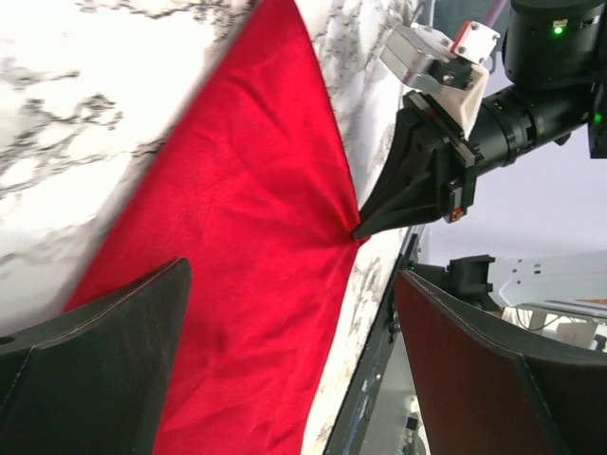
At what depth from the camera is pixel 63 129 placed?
0.11 metres

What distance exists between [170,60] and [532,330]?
3.653ft

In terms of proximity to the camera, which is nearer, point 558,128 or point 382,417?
point 558,128

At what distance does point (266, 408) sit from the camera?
229 millimetres

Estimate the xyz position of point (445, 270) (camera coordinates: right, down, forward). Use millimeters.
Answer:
(228, 63, 607)

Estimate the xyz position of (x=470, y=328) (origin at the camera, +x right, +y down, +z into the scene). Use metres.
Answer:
(0.038, 0.022, 0.085)

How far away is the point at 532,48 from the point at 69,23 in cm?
26.7

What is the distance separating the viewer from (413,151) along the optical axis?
0.28 meters

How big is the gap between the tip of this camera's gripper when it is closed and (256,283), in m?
0.06

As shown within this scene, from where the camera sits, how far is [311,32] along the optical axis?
0.778 feet

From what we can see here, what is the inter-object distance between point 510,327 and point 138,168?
0.407 ft

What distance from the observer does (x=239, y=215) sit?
0.18m

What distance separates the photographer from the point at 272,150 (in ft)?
0.66

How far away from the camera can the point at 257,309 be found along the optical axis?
21.0 centimetres

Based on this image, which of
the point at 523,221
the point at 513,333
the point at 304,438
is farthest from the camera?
the point at 523,221

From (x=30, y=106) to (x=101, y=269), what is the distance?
0.167 feet

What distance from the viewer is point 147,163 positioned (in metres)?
0.13

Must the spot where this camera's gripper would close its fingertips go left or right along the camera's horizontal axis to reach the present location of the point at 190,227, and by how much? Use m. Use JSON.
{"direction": "left", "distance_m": 0.042}

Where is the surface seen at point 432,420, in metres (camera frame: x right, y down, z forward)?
(0.036, 0.053, 0.104)

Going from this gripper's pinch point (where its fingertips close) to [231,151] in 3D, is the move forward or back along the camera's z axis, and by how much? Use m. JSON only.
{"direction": "forward", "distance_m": 0.023}

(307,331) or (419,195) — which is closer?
(307,331)

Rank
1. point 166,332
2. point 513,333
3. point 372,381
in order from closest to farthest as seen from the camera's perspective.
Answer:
point 513,333
point 166,332
point 372,381

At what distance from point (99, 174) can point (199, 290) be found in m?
0.07

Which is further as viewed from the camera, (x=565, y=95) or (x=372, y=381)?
(x=372, y=381)

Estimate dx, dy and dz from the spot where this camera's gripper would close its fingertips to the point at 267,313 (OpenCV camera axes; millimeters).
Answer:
(-16, 29, 71)

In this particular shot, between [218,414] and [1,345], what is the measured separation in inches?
5.24

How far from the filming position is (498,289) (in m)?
0.53
